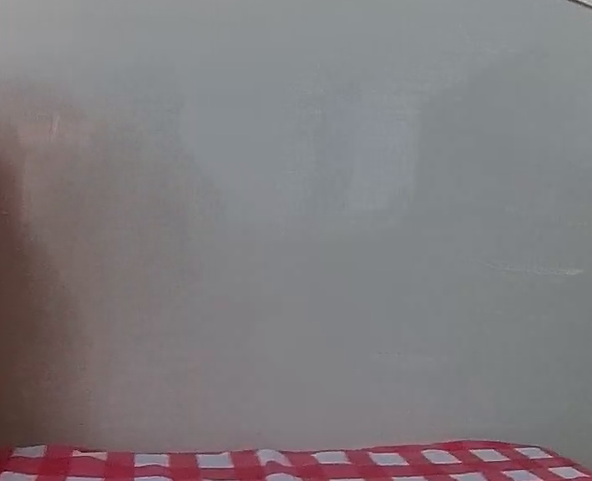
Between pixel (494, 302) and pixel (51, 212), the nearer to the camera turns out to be pixel (51, 212).
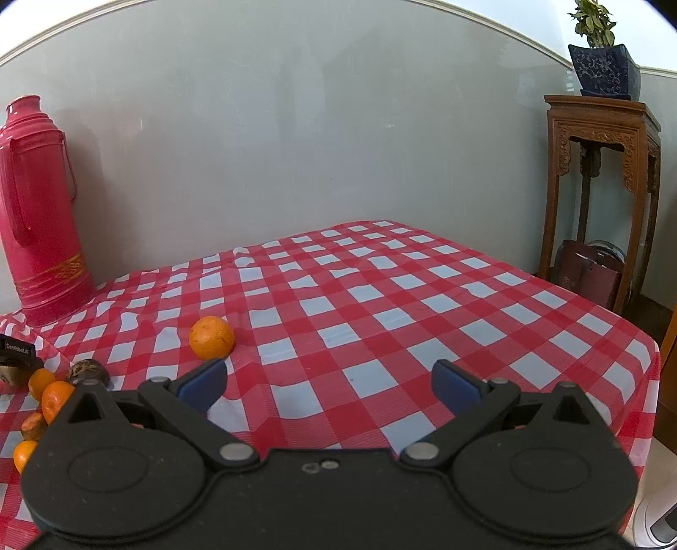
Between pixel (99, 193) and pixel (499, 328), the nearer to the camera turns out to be pixel (499, 328).
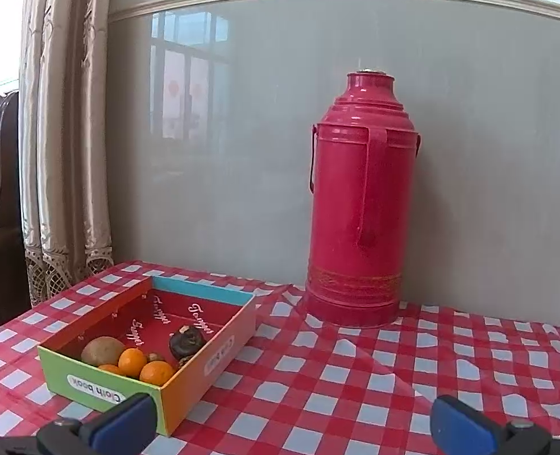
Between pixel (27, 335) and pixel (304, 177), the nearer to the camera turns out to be pixel (27, 335).
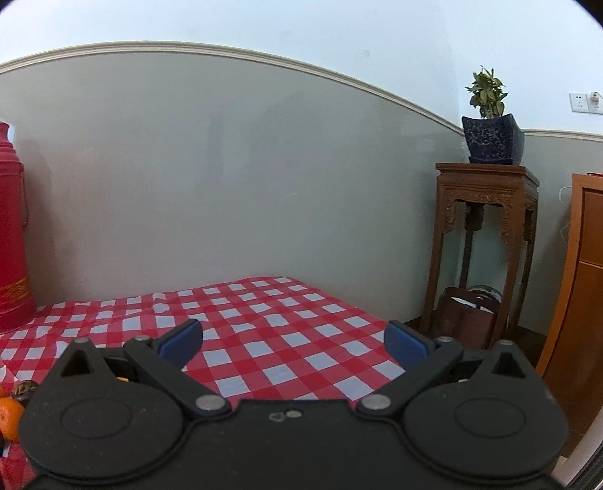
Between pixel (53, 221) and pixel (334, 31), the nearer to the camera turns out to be pixel (53, 221).
